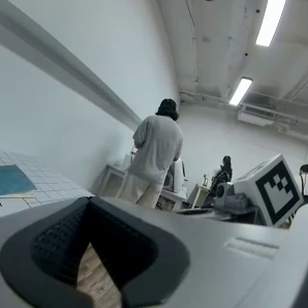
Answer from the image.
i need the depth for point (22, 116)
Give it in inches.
About 26.1 inches.
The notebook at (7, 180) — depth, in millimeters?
About 408 millimeters.
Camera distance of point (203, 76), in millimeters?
About 3710 millimeters.
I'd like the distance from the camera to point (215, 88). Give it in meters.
About 4.099 meters.
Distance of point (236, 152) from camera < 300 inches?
Yes.
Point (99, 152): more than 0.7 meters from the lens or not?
Yes.
